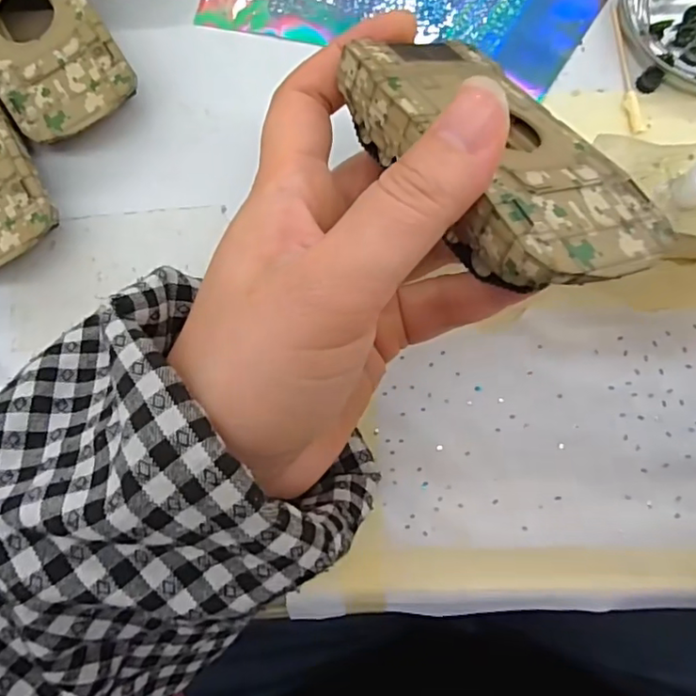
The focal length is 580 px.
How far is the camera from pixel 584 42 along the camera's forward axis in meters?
0.24

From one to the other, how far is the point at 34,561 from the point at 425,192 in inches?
4.68

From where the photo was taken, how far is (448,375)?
0.23 metres

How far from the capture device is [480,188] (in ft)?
0.41

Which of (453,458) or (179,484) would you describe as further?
(453,458)

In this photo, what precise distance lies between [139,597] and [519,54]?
0.781 ft

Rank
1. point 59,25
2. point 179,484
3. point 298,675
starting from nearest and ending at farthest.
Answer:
point 179,484
point 59,25
point 298,675

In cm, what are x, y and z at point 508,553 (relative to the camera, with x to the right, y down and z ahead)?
(5.9, 7.4, 21.9)

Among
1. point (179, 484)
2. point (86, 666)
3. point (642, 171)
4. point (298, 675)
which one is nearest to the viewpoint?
point (179, 484)

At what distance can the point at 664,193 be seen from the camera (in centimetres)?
19.6

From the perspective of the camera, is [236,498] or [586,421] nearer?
[236,498]

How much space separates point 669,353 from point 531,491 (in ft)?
0.24

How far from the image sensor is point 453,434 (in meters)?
0.22

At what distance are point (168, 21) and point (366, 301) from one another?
0.638ft

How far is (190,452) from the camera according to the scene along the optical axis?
4.80 inches

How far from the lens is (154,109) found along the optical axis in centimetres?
23.8

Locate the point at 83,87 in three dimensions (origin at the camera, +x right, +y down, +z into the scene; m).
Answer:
(-0.105, -0.104, 0.219)

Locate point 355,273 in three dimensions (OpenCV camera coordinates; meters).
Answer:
(0.002, -0.016, 0.121)

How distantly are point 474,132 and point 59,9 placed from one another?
0.638 ft

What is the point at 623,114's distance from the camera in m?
0.23

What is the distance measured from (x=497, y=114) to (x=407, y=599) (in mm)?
175

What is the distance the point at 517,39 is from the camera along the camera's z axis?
0.23m
